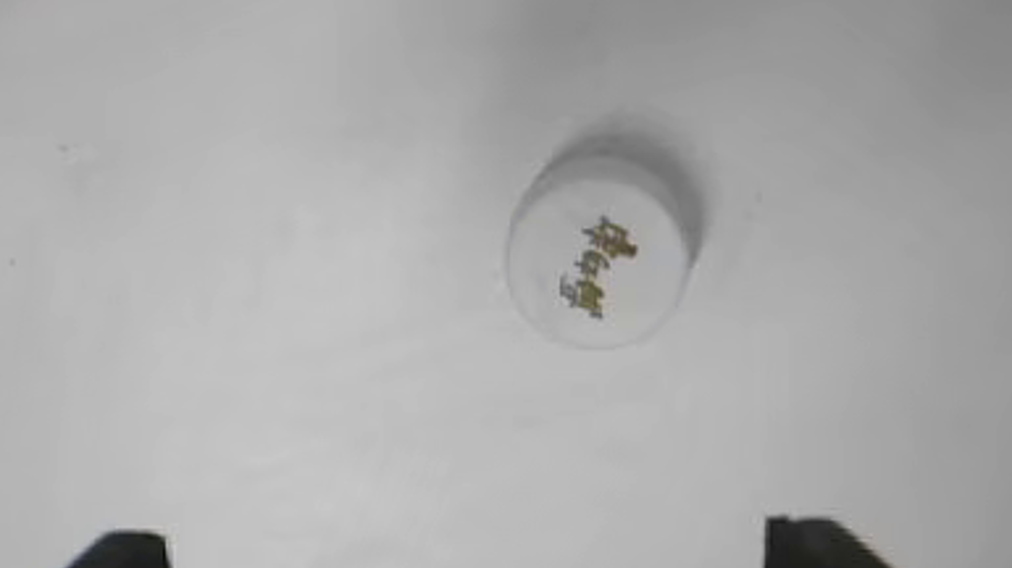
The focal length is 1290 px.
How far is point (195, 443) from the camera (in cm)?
21.2
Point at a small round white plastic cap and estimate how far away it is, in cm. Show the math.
Position in the image: (598, 245)
Edges: (577, 346), (623, 162)
Size in the image = √((623 − 577)² + (346 − 162)²) = 190 px
Actual size ≈ 2.6 cm
Distance from the camera = focal length × actual size ÷ size in the image = 1290 × 2.6 ÷ 190 = 17.7 cm
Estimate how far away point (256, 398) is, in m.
0.208
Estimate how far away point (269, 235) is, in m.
0.200
